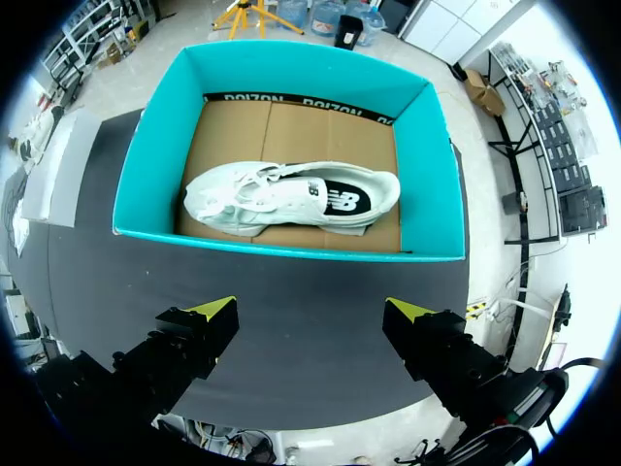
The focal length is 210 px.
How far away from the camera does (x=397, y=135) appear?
1.173ft

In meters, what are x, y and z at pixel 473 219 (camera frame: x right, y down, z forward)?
(1.313, -0.074, 1.299)

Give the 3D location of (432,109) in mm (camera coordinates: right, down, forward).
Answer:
(190, -189, 243)

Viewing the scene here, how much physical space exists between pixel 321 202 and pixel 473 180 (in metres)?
1.82

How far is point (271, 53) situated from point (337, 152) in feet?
0.68

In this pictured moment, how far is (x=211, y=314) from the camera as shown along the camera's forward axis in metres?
0.08

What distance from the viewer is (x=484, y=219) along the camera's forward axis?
1.33 m

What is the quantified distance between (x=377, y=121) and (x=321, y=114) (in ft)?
0.39

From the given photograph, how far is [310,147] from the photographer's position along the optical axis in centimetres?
33.9

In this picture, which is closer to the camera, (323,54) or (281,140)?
(323,54)

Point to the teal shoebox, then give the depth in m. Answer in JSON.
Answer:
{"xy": [292, 58], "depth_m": 0.230}

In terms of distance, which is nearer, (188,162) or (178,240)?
(178,240)

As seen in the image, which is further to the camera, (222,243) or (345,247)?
(345,247)

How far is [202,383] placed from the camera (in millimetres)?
266

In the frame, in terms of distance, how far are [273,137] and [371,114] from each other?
197mm

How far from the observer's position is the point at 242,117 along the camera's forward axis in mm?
325

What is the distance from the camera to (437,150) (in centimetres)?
24.8

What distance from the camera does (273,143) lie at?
330mm
